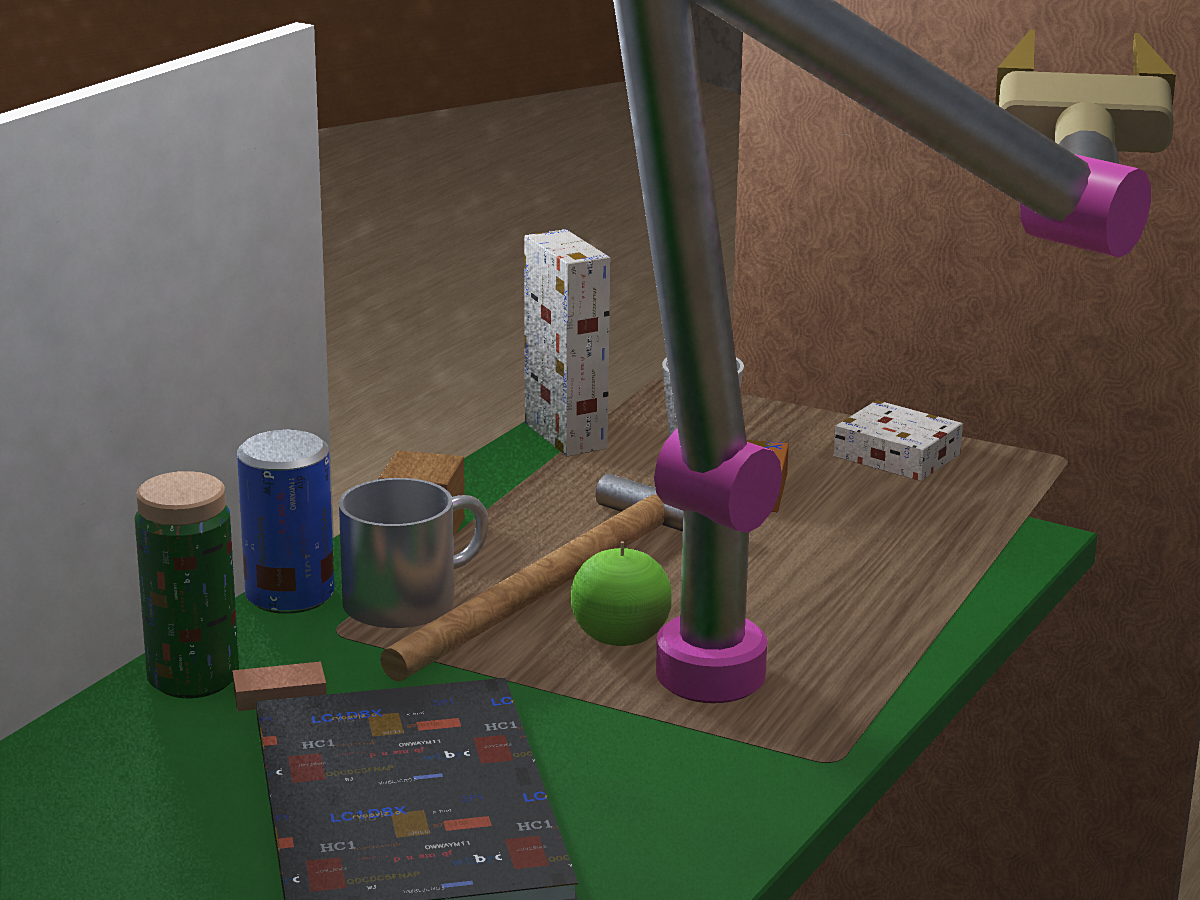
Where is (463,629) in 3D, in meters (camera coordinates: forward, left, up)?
(1.612, 0.097, -0.127)

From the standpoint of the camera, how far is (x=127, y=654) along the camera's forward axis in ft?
6.651

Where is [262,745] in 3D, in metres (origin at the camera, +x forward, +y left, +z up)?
(1.478, 0.219, -0.192)

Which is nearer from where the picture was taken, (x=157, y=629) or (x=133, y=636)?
(x=157, y=629)

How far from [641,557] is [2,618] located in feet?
1.925

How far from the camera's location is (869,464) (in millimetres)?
1921

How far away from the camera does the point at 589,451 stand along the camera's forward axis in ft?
6.370

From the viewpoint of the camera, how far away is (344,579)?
1661 millimetres

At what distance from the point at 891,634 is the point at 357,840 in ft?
1.517

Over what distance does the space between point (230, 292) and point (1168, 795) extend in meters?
1.049

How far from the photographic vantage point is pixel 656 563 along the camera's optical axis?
1620 millimetres

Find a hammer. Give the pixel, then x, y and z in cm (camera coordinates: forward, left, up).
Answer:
[535,576], at (167.7, 4.8, -9.3)

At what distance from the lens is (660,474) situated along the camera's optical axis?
1.521 metres

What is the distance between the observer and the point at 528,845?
1374mm

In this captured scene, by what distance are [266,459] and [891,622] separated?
0.469m

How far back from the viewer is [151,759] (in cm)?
148.3

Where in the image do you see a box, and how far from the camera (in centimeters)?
(898, 440), 190.0 centimeters

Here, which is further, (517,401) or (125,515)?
(517,401)

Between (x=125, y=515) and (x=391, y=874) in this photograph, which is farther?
(x=125, y=515)
